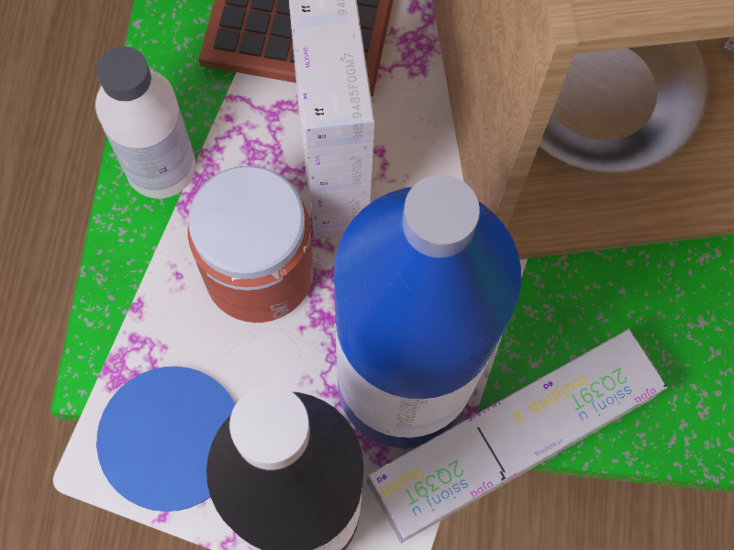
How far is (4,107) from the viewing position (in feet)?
4.980

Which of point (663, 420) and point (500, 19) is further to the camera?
point (663, 420)

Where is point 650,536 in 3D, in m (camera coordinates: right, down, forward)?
(0.354, 0.327, 1.345)

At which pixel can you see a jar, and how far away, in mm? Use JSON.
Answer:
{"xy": [251, 243], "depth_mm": 643}

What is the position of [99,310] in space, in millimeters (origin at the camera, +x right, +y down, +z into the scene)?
(-183, 24, 738)

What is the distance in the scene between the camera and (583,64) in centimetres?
78.8

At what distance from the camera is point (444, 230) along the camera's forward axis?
0.427 m

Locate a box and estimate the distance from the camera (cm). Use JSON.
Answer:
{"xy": [514, 435], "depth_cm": 67.6}

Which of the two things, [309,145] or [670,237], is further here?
[670,237]

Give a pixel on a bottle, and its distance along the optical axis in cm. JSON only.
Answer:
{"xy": [286, 472], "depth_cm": 43.8}

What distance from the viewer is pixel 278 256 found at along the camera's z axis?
0.641 meters

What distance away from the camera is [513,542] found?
1340 millimetres

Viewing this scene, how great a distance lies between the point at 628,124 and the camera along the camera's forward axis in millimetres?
774

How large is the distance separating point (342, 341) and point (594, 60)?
35.4 centimetres

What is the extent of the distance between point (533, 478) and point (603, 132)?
27.44 inches

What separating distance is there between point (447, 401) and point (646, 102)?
316 mm

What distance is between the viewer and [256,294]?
671 millimetres

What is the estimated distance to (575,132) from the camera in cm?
77.1

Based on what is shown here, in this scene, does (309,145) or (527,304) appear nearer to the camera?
(309,145)

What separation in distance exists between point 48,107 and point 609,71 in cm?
96.8
